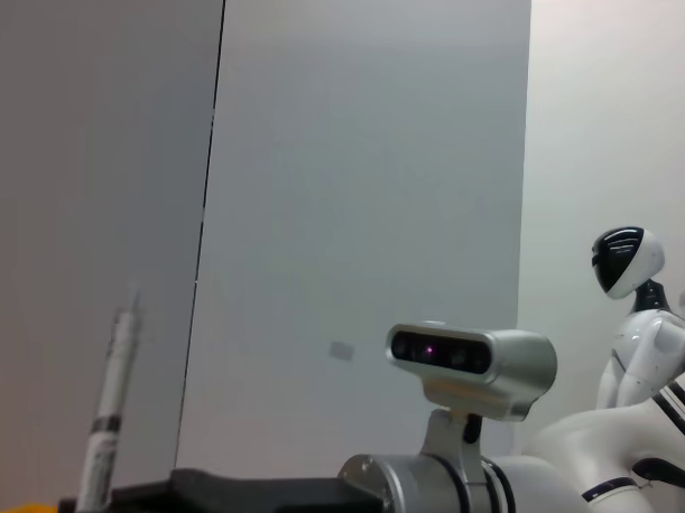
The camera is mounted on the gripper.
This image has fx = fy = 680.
what is distance of the surface at [647, 273] to the camera
A: 198.2 centimetres
B: 105.2 centimetres
C: 373.3 centimetres
D: 55.9 centimetres
=> A: 198.2 centimetres
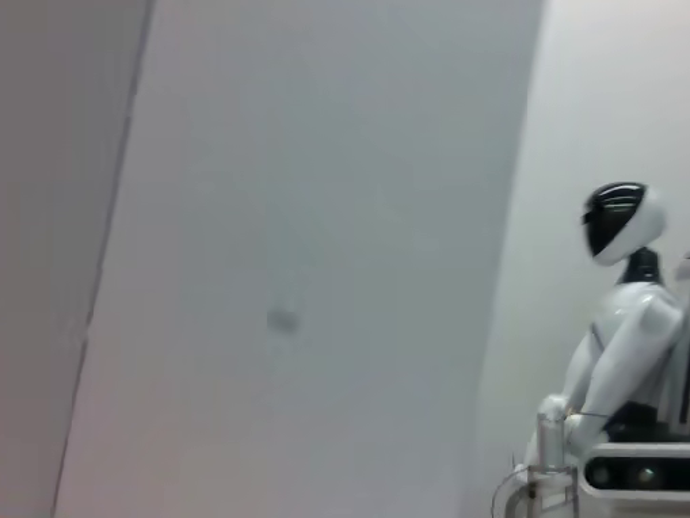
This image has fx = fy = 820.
what is distance of the surface at [614, 121] to the camera
A: 58.6 centimetres
B: 96.4 centimetres
C: 158.5 centimetres
D: 260.7 centimetres
=> D: 260.7 centimetres
